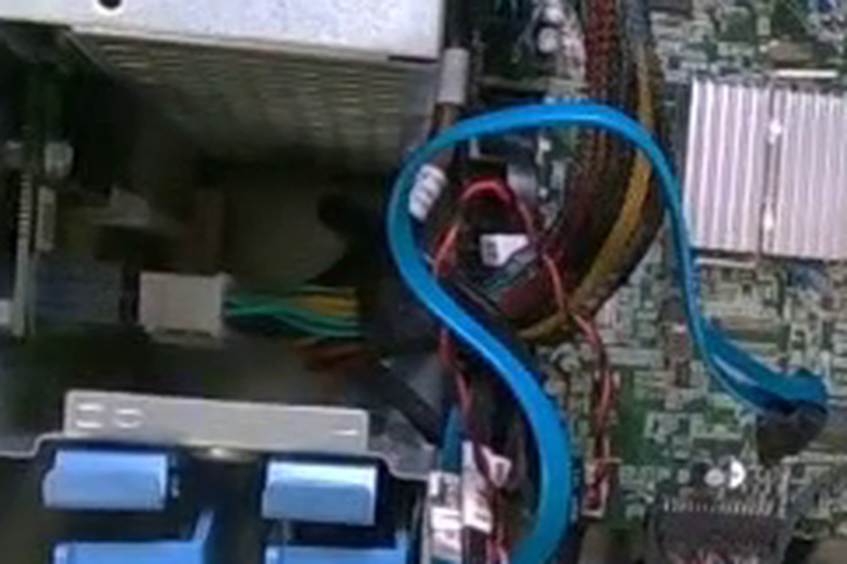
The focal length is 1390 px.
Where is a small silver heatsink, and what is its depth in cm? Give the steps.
Pixel: (771, 148)
Edge pixels: (764, 258), (776, 87)
Size in the image = √((776 - 764)² + (258 - 87)²) = 171 px
Real size ≈ 4.2 cm
Distance = focal length · real size / size in the image = 1390 · 4.2 / 171 = 34.1 cm
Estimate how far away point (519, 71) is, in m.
0.334
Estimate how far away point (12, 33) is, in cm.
19.4
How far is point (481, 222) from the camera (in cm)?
30.3
